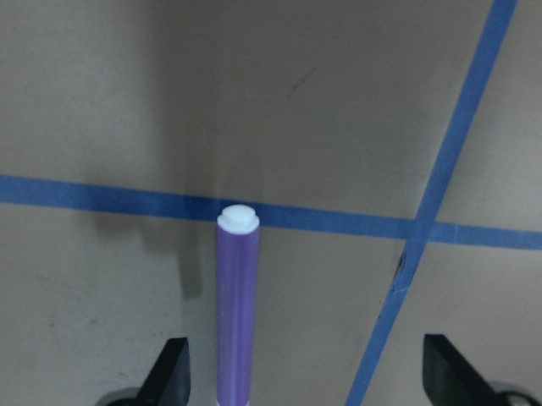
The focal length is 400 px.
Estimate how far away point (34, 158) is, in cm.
14.2
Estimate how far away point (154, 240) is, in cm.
16.7
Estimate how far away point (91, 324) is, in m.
0.179
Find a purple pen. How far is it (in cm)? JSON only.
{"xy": [238, 233], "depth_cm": 16.2}
